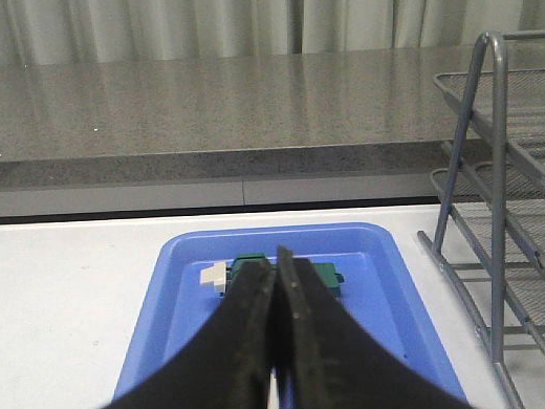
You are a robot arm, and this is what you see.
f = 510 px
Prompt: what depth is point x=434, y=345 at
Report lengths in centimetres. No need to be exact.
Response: 43 centimeters

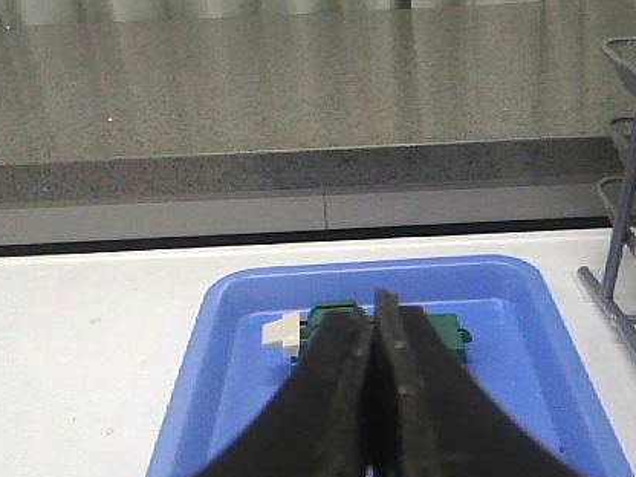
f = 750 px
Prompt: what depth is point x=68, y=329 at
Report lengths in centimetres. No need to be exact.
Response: 63 centimeters

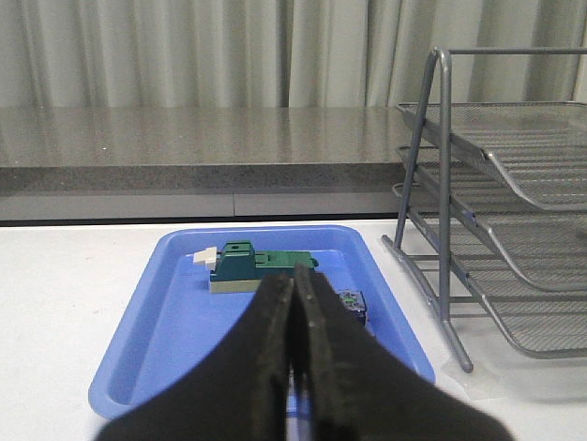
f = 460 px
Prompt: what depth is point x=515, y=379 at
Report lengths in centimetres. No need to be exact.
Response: 41 centimeters

